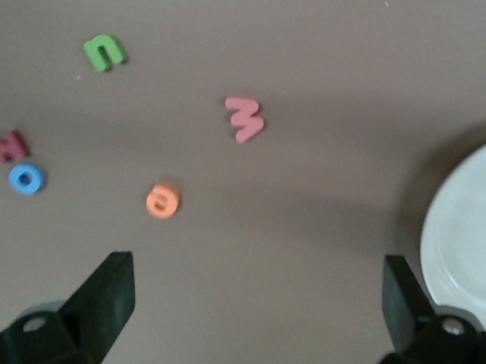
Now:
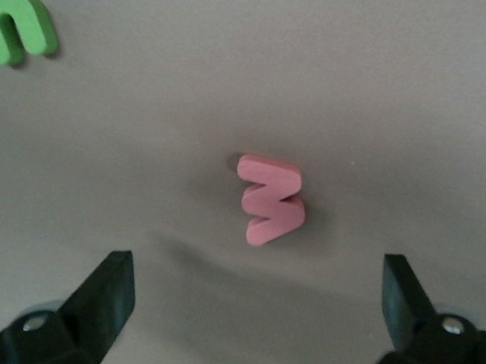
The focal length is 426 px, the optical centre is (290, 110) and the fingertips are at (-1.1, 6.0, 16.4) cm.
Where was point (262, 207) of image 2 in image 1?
[240, 121]
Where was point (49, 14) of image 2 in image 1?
[122, 42]
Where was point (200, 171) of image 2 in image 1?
[206, 108]
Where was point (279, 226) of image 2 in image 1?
[250, 130]
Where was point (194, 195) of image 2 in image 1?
[203, 122]
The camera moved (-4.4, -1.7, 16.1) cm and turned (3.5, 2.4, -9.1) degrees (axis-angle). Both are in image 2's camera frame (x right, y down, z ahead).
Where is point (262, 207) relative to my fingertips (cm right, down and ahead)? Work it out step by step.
In image 1: (240, 121)
Lens distortion: small
With the camera's turn undone = (240, 121) rotated by (-3.5, -2.4, 9.1) degrees = (219, 138)
Disparity in y = 138 - 207 = -69 px
Pixels from centre = 138 - 110 = 28 px
Depth = (focal length * move down - pixels from centre * move ahead) / disparity = (426 * (-1.7) - 28 * 16.1) / (-69) = (-724.2 - 450.8) / (-69) = -1175 / (-69) = 17.0 cm
Right of the camera = (x - centre x) * depth / focal length = (262 - 290) * 17.0 / 426 = -1.1 cm
Down from the camera = (y - centre y) * depth / focal length = (207 - 110) * 17.0 / 426 = 3.9 cm
Offset = (right, down, depth) - fingertips = (-1.1, 3.9, 17.0) - (-1.1, 6.0, 16.4) = (0.0, -2.1, 0.6) cm
Between the fingers? no
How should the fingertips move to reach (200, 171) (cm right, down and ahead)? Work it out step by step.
In image 1: (206, 108)
Lens distortion: small
With the camera's turn undone = (206, 108) rotated by (-3.5, -2.4, 9.1) degrees = (187, 119)
Disparity in y = 119 - 171 = -52 px
Pixels from centre = 119 - 110 = 9 px
Depth = (focal length * move down - pixels from centre * move ahead) / disparity = (426 * (-1.7) - 9 * 16.1) / (-52) = (-724.2 - 144.9) / (-52) = -869.1 / (-52) = 16.7 cm
Right of the camera = (x - centre x) * depth / focal length = (200 - 290) * 16.7 / 426 = -3.5 cm
Down from the camera = (y - centre y) * depth / focal length = (171 - 110) * 16.7 / 426 = 2.4 cm
Offset = (right, down, depth) - fingertips = (-3.5, 2.4, 16.7) - (-1.1, 6.0, 16.4) = (-2.4, -3.6, 0.3) cm
Between the fingers? no
